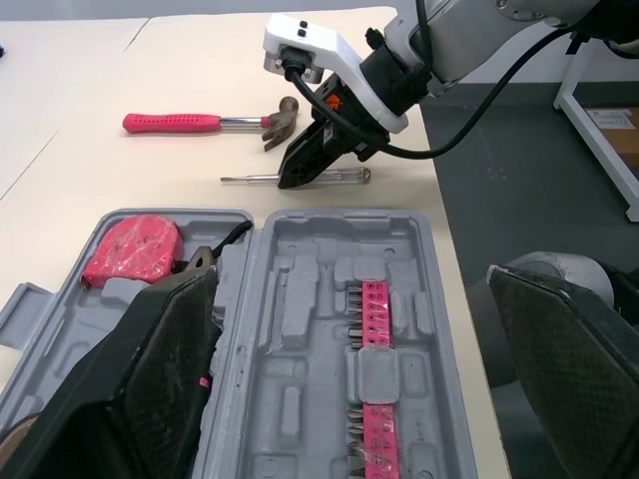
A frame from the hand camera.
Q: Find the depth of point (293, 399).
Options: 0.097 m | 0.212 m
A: 0.212 m
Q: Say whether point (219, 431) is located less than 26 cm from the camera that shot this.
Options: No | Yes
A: Yes
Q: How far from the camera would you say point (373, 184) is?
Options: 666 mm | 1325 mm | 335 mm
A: 335 mm
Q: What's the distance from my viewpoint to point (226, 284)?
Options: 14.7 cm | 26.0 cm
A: 26.0 cm
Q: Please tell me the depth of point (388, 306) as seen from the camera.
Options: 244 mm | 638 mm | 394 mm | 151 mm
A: 244 mm
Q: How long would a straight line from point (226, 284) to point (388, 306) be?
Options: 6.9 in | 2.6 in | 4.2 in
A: 4.2 in
